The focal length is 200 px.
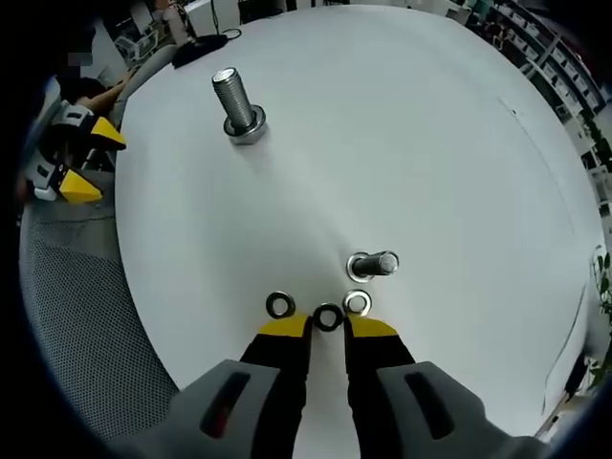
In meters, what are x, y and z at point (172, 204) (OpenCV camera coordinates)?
(-0.130, -0.021, 0.142)

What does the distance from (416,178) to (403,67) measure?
181 millimetres

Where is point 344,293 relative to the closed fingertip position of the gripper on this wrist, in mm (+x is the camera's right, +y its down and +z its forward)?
(5, -12, 0)

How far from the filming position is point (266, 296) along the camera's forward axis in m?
0.126

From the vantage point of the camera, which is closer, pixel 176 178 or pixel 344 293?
pixel 344 293

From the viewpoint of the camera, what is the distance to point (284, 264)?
13.1cm

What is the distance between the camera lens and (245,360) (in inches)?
2.46

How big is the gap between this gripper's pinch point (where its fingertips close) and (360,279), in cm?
2.6

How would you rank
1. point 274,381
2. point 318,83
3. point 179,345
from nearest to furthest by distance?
1. point 274,381
2. point 179,345
3. point 318,83

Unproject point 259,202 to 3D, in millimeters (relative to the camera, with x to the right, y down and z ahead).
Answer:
(-44, -19, 142)

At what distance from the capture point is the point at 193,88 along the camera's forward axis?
0.598ft

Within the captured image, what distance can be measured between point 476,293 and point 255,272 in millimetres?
177

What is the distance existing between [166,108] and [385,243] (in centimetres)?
30.9

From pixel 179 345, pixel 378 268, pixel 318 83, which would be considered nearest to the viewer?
pixel 378 268

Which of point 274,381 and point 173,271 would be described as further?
point 173,271

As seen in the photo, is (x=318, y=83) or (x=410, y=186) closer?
(x=410, y=186)

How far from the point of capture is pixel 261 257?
0.132m

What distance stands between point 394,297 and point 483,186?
0.467 ft

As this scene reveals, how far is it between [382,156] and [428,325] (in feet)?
0.450

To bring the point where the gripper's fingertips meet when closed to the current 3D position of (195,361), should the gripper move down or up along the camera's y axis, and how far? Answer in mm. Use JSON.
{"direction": "down", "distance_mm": 53}

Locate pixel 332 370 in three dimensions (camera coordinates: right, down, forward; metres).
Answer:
(0.008, 0.099, 0.114)

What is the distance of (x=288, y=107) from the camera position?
6.46 inches

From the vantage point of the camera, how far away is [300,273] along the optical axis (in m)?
0.130

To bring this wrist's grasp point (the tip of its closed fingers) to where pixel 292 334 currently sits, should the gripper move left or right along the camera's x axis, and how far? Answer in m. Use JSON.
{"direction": "left", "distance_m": 0.024}

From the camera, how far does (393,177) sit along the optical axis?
0.481 ft

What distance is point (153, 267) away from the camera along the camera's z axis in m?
0.129

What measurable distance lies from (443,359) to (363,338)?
10.2cm
